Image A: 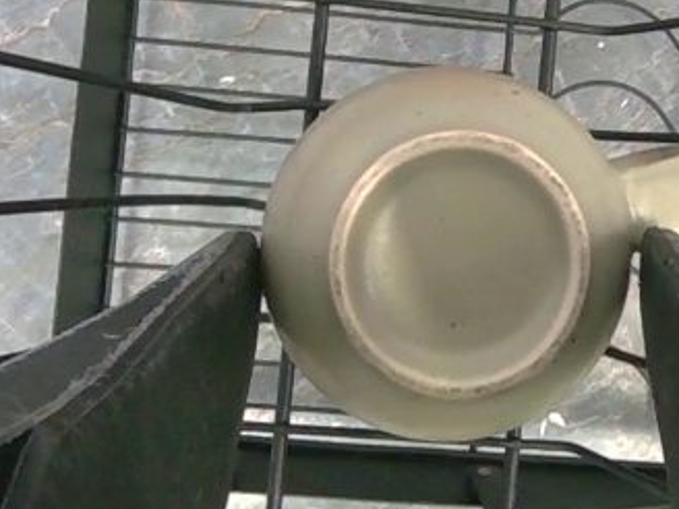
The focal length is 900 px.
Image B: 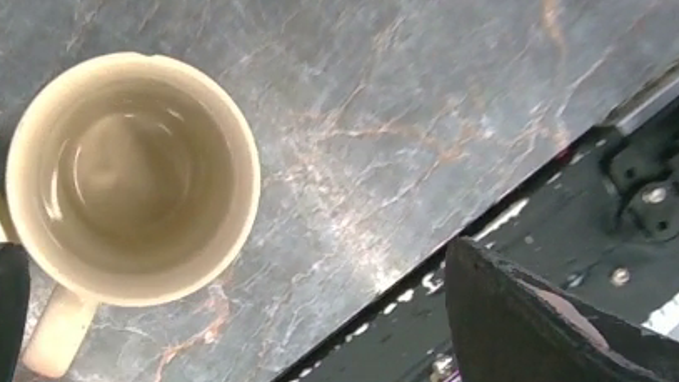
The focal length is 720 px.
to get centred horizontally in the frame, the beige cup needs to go right.
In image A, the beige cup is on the right.
